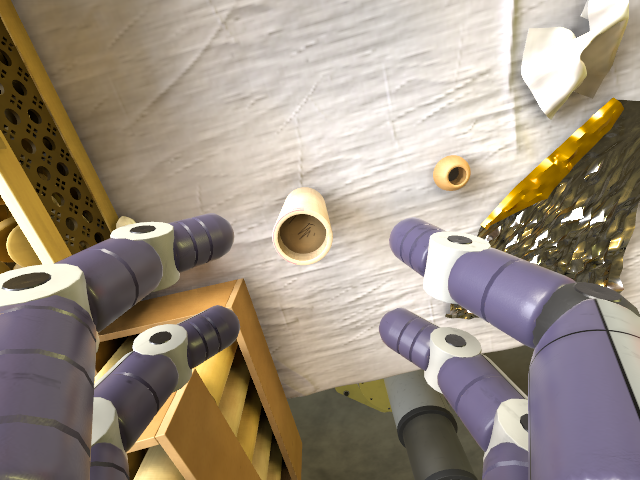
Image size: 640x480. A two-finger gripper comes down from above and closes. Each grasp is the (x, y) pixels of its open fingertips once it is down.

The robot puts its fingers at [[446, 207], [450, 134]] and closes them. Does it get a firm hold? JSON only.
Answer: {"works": true}

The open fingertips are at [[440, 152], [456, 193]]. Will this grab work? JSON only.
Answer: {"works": true}

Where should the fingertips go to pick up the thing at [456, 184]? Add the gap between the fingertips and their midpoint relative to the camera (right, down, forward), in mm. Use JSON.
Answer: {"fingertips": [[434, 197], [462, 145]], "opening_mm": 57, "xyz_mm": [130, -69, 341]}

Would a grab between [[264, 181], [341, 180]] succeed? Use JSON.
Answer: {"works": false, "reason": "slips"}

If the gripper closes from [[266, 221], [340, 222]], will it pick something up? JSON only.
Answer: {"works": true}

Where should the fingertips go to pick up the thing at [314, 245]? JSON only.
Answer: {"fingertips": [[264, 222], [342, 229]]}

